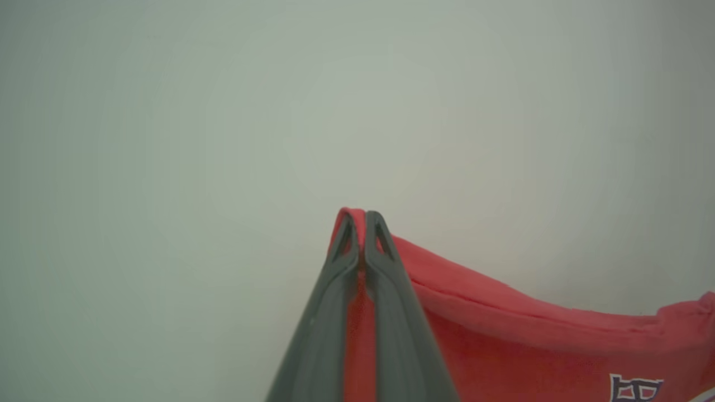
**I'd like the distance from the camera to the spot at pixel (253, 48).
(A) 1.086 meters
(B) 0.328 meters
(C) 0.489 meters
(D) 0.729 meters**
B

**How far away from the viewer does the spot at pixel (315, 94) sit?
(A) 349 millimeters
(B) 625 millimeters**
A

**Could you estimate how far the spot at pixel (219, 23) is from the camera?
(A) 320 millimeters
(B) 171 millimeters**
A

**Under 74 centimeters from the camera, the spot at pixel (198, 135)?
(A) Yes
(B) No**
A

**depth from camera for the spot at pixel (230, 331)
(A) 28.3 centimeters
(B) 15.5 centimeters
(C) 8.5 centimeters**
A

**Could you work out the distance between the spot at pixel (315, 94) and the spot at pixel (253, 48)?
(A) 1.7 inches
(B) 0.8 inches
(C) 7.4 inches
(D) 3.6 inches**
D

